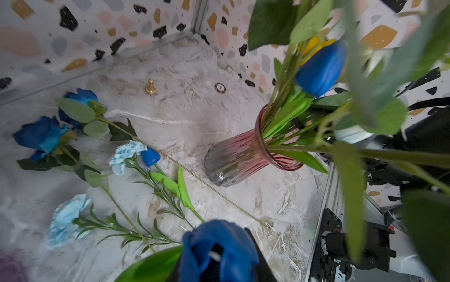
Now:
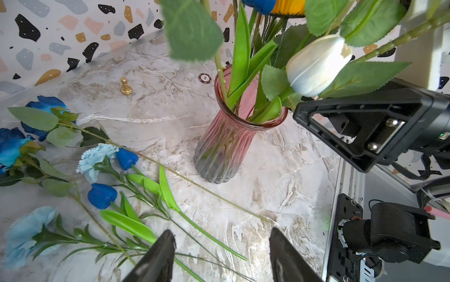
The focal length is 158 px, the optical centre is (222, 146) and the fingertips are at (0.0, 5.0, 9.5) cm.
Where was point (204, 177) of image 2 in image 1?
[215, 181]
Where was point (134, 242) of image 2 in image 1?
[157, 232]
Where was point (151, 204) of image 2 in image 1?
[169, 201]
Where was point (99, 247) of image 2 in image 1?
[126, 235]
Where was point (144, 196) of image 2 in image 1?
[163, 193]
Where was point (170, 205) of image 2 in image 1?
[186, 203]
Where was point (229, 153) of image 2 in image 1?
[242, 164]
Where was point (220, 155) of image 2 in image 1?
[234, 165]
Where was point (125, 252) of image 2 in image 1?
[146, 241]
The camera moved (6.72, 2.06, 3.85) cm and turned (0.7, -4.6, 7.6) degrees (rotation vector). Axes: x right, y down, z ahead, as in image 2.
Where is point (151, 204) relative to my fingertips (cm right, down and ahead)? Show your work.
In image 1: (169, 201)
Lens distortion: small
With the camera's turn undone = (169, 201) rotated by (-0.7, 4.6, -7.6) degrees = (190, 208)
Parallax in x = 190 - 151 = 39 px
Pixels from centre = 190 - 222 = -32 px
Depth = (focal length * move right - pixels from centre * move ahead) / parallax = (158 * 6.72 - (-32) * 3.85) / 39 = (1061.76 - (-123.2)) / 39 = 1184.96 / 39 = 30.4 cm
Right of the camera ≈ -13.7 cm
Down from the camera ≈ 10.3 cm
From the fingertips = (right, down, depth) - fingertips = (-13.7, 10.3, 30.4) - (0.0, 5.0, 9.5) = (-13.7, 5.3, 20.9) cm
Between the fingers? no
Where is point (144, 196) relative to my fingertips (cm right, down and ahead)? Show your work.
In image 1: (163, 193)
Lens distortion: small
With the camera's turn undone = (163, 193) rotated by (-0.7, 4.6, -7.6) degrees = (183, 200)
Parallax in x = 183 - 144 = 39 px
Pixels from centre = 183 - 222 = -39 px
Depth = (focal length * move right - pixels from centre * move ahead) / parallax = (158 * 6.72 - (-39) * 3.85) / 39 = (1061.76 - (-150.15)) / 39 = 1211.91 / 39 = 31.1 cm
Right of the camera ≈ -15.4 cm
Down from the camera ≈ 9.2 cm
From the fingertips = (right, down, depth) - fingertips = (-15.4, 9.2, 31.1) - (0.0, 5.0, 9.5) = (-15.4, 4.2, 21.6) cm
Between the fingers? no
